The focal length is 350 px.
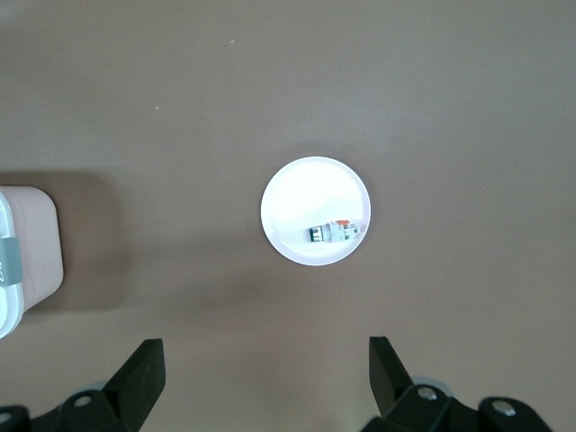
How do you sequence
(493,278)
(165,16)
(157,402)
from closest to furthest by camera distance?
(165,16), (493,278), (157,402)

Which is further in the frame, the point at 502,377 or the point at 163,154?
the point at 502,377

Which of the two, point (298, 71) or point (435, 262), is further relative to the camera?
point (435, 262)

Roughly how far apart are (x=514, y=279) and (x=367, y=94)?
1.359 feet

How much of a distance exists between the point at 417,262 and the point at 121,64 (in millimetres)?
608

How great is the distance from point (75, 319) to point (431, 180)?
68.8 cm

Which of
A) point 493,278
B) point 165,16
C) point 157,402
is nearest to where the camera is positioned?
point 165,16

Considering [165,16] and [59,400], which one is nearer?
[165,16]

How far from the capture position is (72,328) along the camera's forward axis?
64.0cm

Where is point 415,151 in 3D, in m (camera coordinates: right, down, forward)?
(0.211, -0.111, 0.586)

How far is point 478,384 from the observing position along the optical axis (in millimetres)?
639

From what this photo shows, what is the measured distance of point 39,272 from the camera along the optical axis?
539mm

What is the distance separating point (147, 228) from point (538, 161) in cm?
68.3

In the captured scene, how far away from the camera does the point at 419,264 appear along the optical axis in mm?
611

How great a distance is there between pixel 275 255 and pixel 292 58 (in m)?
0.331

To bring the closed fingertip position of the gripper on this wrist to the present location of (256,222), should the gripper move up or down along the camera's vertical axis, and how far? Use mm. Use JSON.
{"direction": "up", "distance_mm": 50}

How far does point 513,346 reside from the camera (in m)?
0.628

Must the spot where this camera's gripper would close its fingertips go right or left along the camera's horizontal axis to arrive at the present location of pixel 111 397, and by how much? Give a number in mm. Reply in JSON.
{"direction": "left", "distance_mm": 48}

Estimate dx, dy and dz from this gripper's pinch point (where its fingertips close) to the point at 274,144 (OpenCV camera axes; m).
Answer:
(-0.016, -0.183, 0.426)

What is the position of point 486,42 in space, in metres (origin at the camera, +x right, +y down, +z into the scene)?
(0.320, -0.284, 0.561)

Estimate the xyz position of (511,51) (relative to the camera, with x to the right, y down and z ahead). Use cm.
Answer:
(36.1, -27.0, 56.2)

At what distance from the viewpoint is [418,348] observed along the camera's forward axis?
0.632 m

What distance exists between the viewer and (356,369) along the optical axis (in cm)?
63.9

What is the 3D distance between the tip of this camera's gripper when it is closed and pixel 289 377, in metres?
0.536

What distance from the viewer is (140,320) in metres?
0.635

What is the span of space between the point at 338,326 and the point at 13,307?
1.639 feet

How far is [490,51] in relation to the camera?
56.3 centimetres
